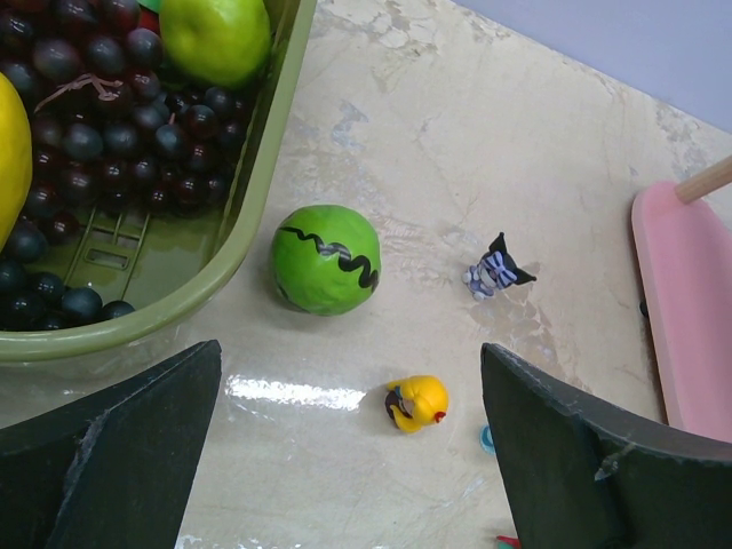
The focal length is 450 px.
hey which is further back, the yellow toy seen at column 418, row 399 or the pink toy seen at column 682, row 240 pink toy
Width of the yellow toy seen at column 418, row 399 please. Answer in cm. 3.4
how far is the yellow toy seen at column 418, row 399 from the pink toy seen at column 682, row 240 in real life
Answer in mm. 448
